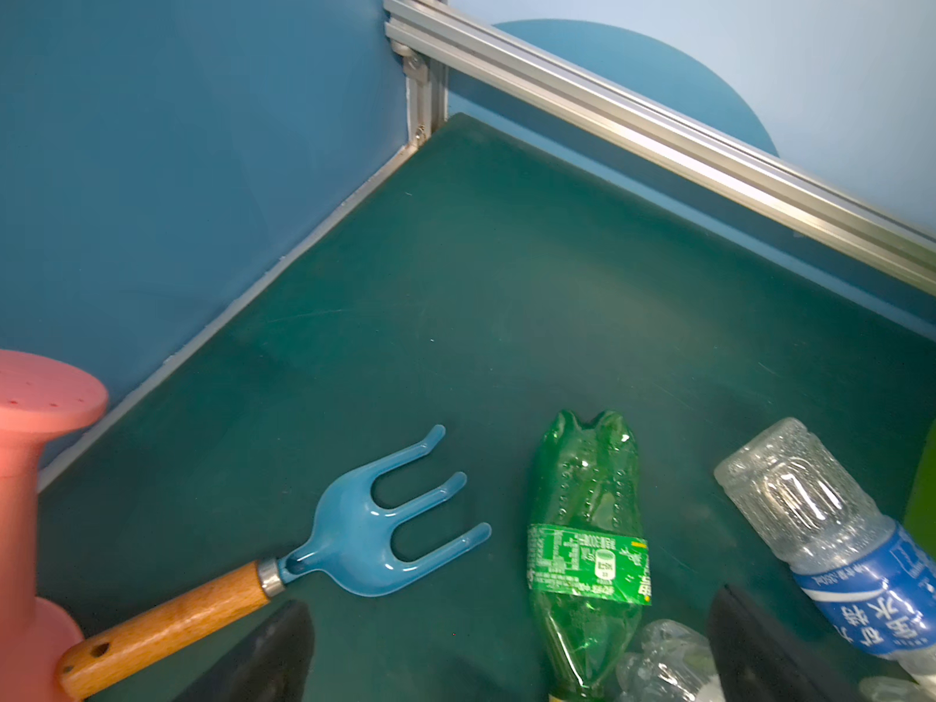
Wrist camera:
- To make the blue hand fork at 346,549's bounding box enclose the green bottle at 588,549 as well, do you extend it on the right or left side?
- right
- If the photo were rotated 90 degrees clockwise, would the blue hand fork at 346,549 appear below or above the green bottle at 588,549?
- above
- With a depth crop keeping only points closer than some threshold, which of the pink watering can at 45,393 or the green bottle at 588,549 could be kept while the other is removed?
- the pink watering can
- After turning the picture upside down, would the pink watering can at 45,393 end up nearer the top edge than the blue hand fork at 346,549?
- no
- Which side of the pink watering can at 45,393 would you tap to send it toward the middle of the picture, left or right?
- left
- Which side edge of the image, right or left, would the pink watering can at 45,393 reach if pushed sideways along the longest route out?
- right
